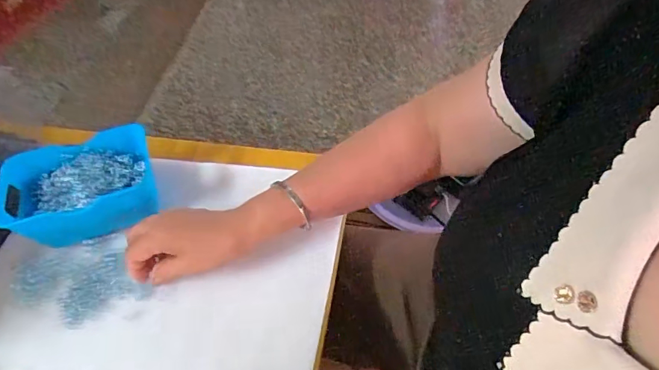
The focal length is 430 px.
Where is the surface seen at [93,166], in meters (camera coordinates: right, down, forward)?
(-0.262, -0.020, 0.478)

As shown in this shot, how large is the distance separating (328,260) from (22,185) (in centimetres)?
33.7

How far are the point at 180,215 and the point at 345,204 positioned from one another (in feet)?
0.544

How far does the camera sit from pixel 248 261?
0.432 metres

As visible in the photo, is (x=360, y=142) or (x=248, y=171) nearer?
(x=360, y=142)

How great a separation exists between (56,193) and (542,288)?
1.554 feet

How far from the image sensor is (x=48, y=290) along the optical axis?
446 mm

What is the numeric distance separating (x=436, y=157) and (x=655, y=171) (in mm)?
245

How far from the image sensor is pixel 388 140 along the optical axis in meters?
0.412

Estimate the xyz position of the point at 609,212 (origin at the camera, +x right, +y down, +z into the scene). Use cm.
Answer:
(12.5, 1.2, 18.8)

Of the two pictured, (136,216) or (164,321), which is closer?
(164,321)

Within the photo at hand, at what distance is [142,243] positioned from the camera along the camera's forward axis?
40.5 centimetres

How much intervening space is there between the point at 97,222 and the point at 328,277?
0.836ft

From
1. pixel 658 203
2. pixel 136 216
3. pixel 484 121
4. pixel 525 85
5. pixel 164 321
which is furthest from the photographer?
pixel 136 216

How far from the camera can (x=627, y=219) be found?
17.8 centimetres

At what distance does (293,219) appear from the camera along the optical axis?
43.2cm

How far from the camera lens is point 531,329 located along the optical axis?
0.214 metres

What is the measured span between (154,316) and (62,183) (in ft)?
0.582

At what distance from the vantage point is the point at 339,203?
1.432ft

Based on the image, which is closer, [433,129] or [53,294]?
[433,129]

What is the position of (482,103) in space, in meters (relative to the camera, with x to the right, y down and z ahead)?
(0.138, -0.073, 0.384)

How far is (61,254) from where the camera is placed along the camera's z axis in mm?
469

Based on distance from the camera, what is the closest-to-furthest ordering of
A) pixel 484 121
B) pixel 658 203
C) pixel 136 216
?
pixel 658 203 → pixel 484 121 → pixel 136 216
